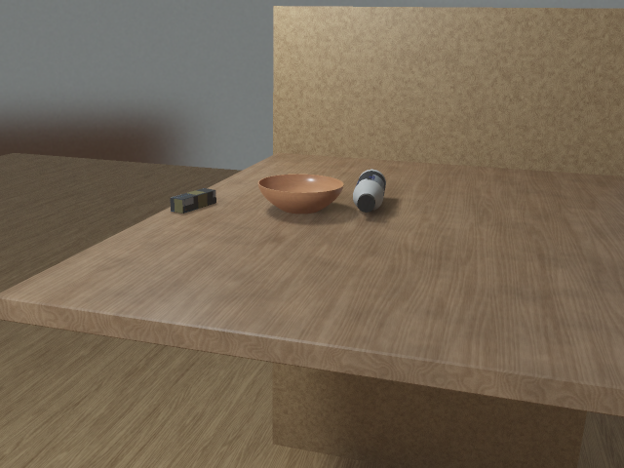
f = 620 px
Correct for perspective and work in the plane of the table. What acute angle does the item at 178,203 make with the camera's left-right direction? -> Around 59 degrees.
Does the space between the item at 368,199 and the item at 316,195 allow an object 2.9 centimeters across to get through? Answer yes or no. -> No.
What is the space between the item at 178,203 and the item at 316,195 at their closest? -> Around 8.4 centimeters.
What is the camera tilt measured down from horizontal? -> Around 17 degrees.
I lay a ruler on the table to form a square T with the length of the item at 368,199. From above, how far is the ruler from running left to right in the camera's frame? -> Around 8 degrees.
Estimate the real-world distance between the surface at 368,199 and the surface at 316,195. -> Around 8.8 centimeters.
